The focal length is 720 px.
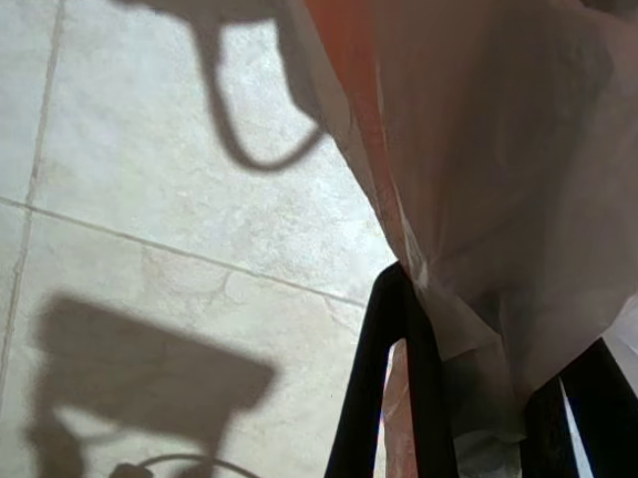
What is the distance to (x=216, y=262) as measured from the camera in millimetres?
448

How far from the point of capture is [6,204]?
0.431 meters

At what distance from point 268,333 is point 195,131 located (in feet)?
0.458

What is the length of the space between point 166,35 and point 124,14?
21mm

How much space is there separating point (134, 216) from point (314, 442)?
0.208 m

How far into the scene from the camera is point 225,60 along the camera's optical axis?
1.283 feet

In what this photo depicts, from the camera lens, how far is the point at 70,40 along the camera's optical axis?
38.8 centimetres

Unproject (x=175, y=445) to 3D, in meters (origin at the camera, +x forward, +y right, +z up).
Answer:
(0.519, -0.102, -0.149)

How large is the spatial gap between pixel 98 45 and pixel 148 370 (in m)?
0.208

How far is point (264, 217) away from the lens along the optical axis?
0.433 meters

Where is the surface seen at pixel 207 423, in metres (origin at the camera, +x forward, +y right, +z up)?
(0.509, -0.077, -0.131)

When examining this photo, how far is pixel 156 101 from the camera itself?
0.402 m

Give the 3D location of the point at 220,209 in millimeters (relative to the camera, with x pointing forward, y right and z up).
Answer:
(431, -55, 16)

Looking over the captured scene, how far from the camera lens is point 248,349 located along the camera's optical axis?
47.8cm

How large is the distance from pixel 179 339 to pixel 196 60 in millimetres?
180

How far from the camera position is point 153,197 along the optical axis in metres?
0.428

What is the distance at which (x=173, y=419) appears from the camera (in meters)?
0.508

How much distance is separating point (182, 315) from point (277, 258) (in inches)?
2.92
